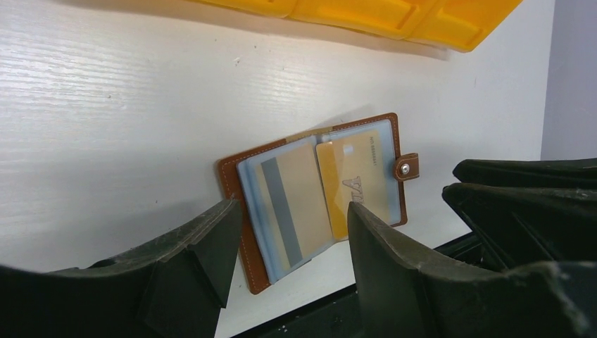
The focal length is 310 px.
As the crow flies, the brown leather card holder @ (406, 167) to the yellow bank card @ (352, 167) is 0.05 m.
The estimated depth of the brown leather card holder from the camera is 0.26 m.
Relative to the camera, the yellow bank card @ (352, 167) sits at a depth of 0.26 m.
